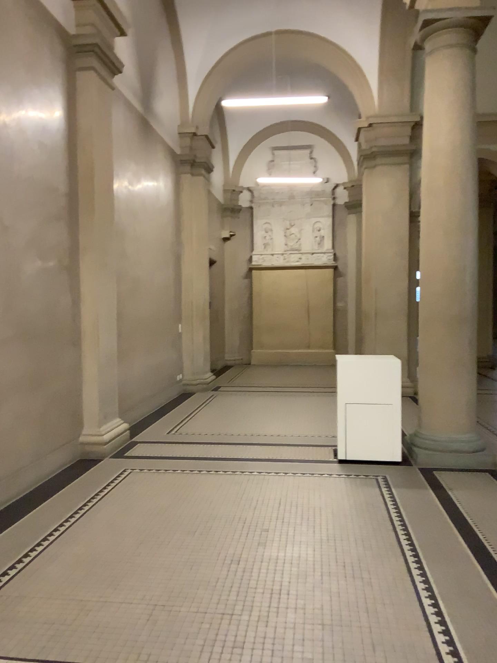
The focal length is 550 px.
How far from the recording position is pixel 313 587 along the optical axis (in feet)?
9.59

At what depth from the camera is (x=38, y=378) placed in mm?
4754

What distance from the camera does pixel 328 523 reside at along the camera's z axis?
3.78 m

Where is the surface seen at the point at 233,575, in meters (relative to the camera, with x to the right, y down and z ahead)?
(-0.09, 1.37, 3.07)

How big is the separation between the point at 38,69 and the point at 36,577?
13.1 feet

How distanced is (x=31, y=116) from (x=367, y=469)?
423cm

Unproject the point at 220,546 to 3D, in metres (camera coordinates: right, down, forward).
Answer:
(-0.18, 1.36, 3.43)

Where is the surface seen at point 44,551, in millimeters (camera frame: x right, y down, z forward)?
(-1265, 1366, 3375)

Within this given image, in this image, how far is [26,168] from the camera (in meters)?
4.55

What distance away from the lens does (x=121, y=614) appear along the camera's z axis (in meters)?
2.70

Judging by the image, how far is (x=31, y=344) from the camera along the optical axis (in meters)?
4.64

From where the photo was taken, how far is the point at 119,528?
3.71 metres

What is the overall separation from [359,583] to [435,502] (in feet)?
4.53

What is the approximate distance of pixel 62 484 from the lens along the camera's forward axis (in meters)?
4.64

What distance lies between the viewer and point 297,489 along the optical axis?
4.49m

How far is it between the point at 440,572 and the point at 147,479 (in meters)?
2.59
